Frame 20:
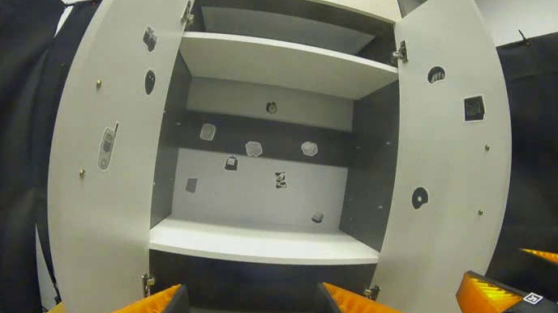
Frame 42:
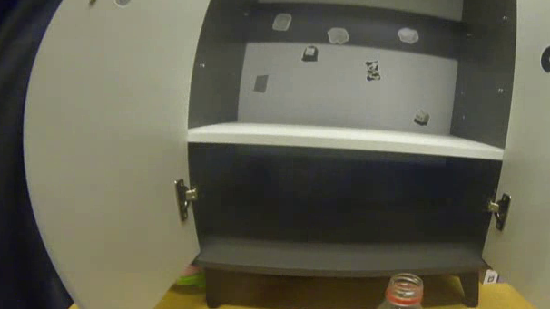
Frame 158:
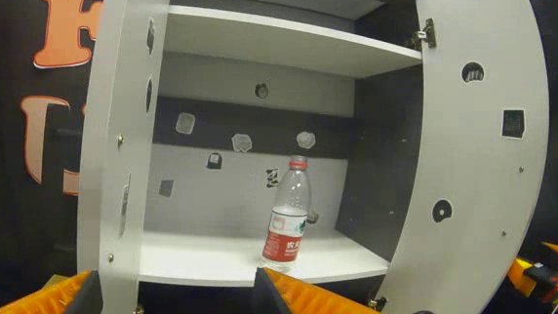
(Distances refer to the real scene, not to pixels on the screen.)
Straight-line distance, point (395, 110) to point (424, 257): 34 cm.
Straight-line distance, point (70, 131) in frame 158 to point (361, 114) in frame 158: 81 cm.
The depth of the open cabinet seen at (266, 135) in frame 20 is 74 cm.
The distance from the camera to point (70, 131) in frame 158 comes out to 74 cm.
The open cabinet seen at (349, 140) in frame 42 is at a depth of 37 cm.
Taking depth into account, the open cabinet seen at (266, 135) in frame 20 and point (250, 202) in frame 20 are 22 cm apart.
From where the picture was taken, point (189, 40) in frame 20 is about 46 cm away.
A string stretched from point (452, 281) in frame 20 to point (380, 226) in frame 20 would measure 26 cm.
